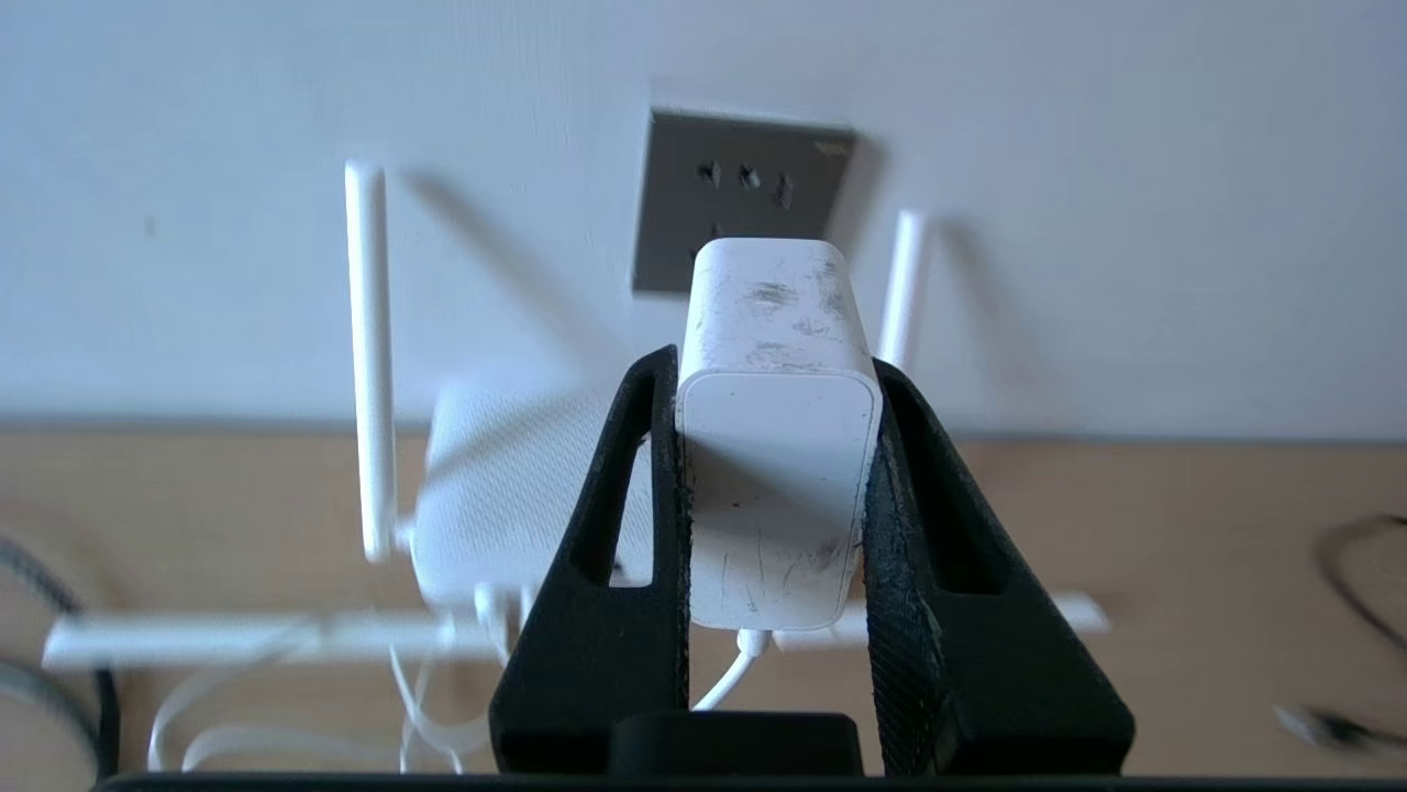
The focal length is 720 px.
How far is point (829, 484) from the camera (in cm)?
10.9
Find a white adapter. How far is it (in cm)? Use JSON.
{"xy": [778, 405], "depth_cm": 10.2}
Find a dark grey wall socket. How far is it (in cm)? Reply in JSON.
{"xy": [740, 174], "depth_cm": 31.2}
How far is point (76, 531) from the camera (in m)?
0.326
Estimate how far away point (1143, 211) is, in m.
0.370
